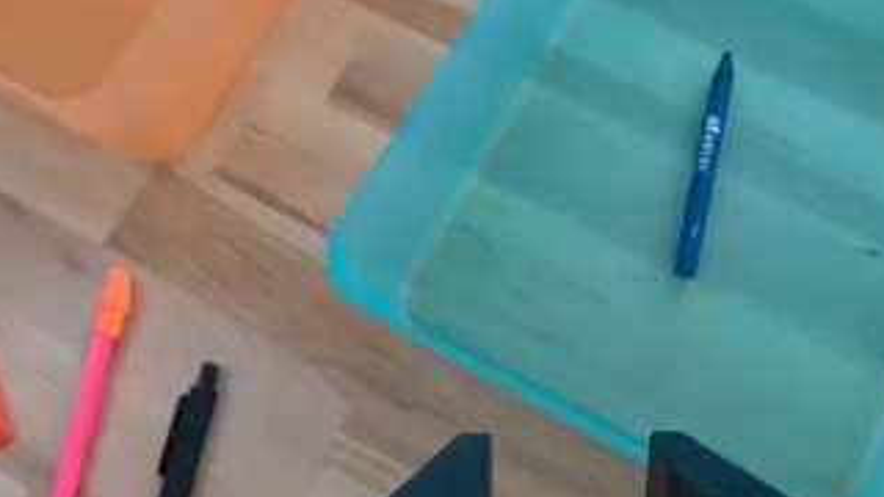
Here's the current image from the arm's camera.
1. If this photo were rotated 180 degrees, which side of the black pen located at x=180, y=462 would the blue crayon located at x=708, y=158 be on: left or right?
left
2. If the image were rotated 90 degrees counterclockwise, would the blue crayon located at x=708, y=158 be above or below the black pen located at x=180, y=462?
above
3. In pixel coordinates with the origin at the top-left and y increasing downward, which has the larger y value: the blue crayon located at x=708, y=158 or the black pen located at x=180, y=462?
the black pen
